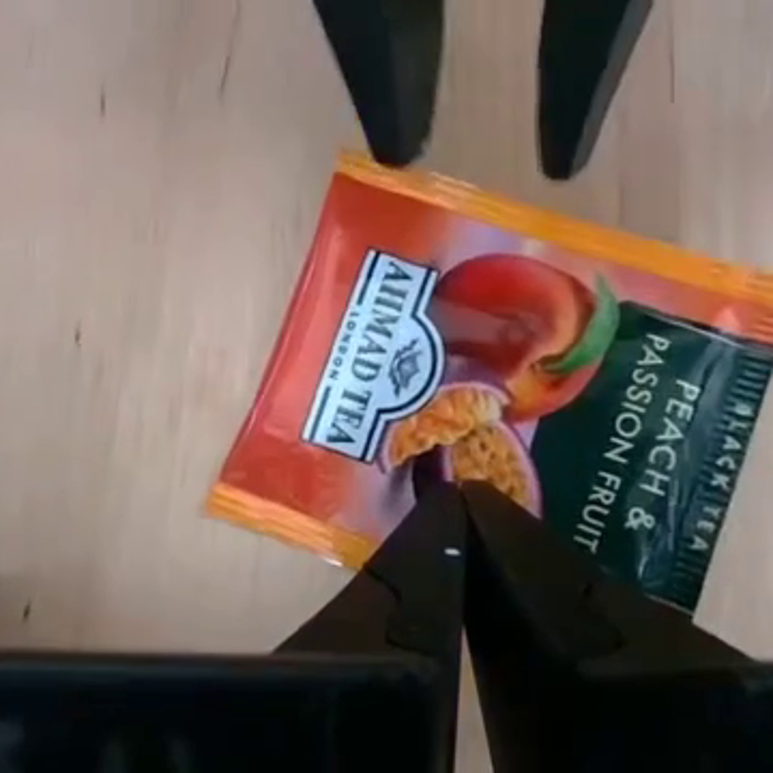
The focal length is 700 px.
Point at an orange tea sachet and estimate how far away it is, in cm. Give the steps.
Pixel: (512, 340)
Endpoints: (279, 337), (737, 470)
Apparent size = sqrt((737 - 279)^2 + (470 - 337)^2) = 477 px
Physical size ≈ 7.7 cm
Depth = focal length * physical size / apparent size = 700 * 7.7 / 477 = 11.3 cm
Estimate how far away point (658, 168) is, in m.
0.121
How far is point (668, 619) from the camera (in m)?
0.066
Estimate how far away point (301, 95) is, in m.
0.129
